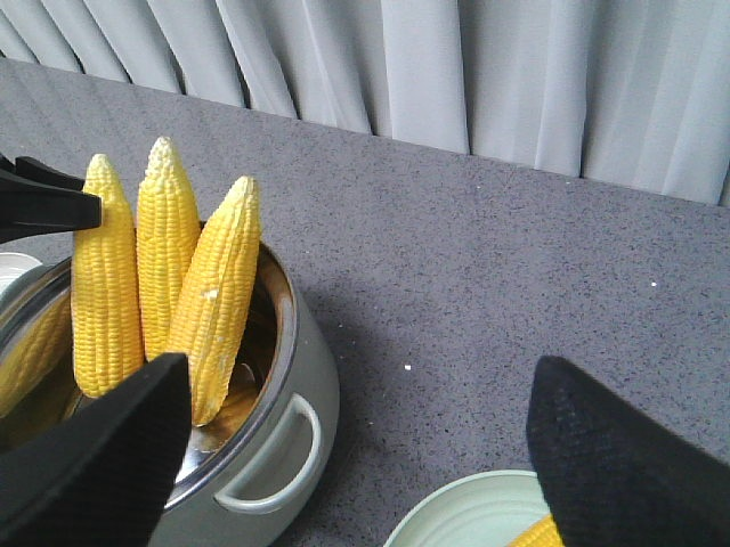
[request] On the image's horizontal axis, does the white plate seen at 483,509 fall left or right of the pot seen at 252,467?
[reply] right
[request] What horizontal direction, left or right, takes the corn cob to the white plate seen at 483,509 in this picture?
[reply] right
[request] Does the corn cob have a width smaller than 6 cm?
[reply] yep
[request] What vertical direction in the picture is the corn cob from the white plate seen at 483,509, up or down?
[reply] up
